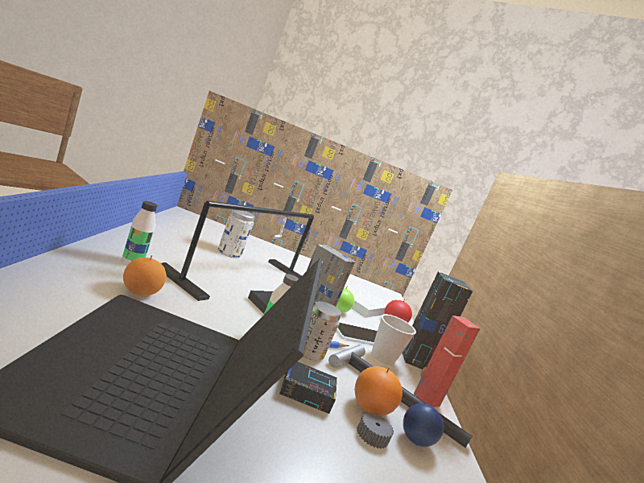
- Please report the distance between the lens and the bottle at (140, 233). Use cm. A rough figure will do.
- 90 centimetres
- Answer this for the image: the box at (310, 387) closer to the camera than the phone at (357, 333)?
- yes
- How far away from the viewer does the ball at (423, 425) sit in cm? A rough figure will do.
- 67 centimetres
- Compute the depth of the surface at (361, 316) in camera coordinates. Use cm. A rough figure will do.
- 117 centimetres
- Which is nearer to us in this shot, the surface at (373, 410) or the surface at (551, 377)?
- the surface at (373, 410)
- What depth would a depth sensor at the camera report for the surface at (283, 371) in cm? A rough figure will do.
- 40 centimetres
- So how far is the surface at (283, 371) from the bottle at (140, 233) in cm? A rough figure will do.
- 63 centimetres
- Can you see whether the surface at (64, 115) or the surface at (442, 331) is farther from the camera?
- the surface at (64, 115)
